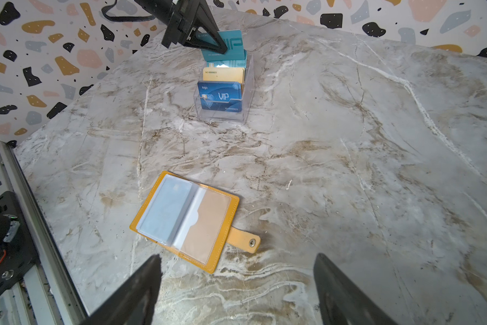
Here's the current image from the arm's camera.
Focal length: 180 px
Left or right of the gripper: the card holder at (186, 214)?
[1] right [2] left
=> [2]
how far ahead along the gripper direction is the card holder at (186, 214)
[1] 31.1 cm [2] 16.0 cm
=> [2]
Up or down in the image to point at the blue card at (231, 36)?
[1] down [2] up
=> [2]
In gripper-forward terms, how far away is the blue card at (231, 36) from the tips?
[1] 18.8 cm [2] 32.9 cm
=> [2]
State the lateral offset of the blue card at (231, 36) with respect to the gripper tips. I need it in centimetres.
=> 0.7 cm left
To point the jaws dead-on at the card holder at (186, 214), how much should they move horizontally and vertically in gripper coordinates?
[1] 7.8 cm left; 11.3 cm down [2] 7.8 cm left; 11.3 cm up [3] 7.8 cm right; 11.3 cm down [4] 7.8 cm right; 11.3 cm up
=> [1]
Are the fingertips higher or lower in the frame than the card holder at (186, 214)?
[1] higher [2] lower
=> [2]
